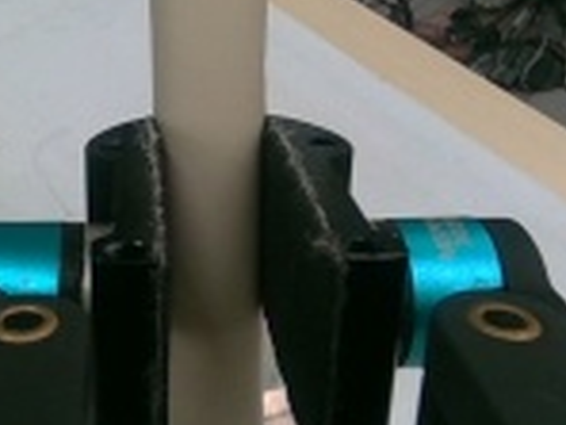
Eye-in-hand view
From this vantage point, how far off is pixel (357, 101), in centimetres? 55 centimetres
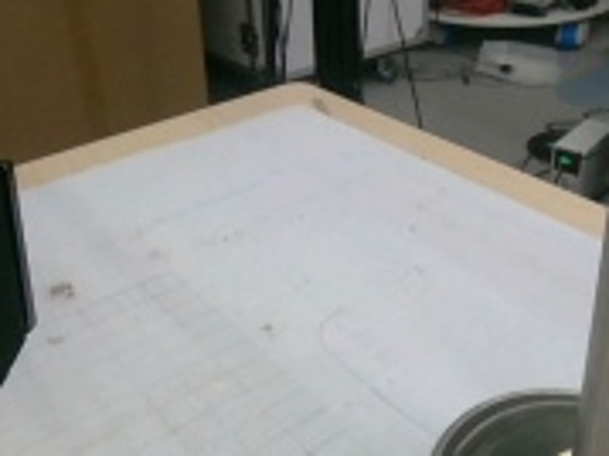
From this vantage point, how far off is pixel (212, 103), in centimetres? 233 centimetres
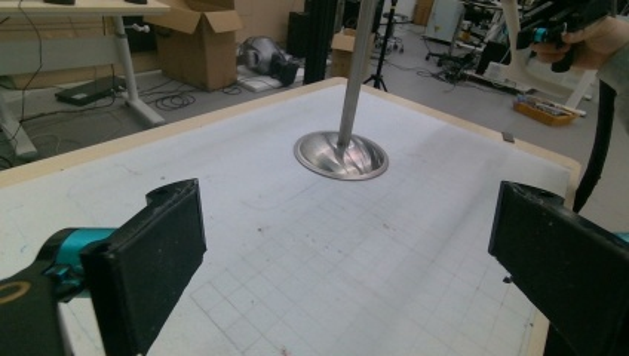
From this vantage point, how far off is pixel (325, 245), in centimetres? 34 centimetres
